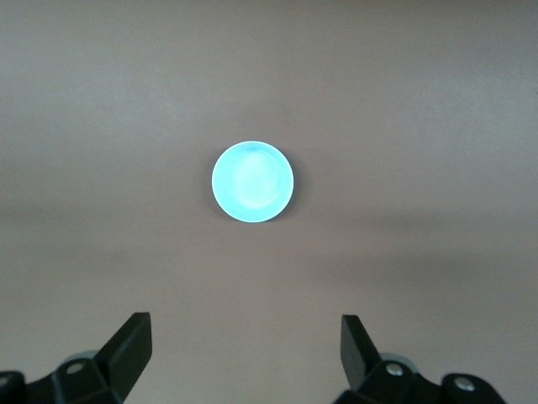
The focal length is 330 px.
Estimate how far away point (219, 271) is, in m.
0.543
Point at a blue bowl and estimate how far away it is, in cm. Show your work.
Position in the image: (253, 174)
Endpoints: (252, 140), (252, 221)
Size in pixels = 221 - 140 = 81 px
Actual size ≈ 11.9 cm
Distance from the camera = focal length × actual size / size in pixels = 330 × 11.9 / 81 = 48.5 cm
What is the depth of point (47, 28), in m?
0.490
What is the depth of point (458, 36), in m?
0.471
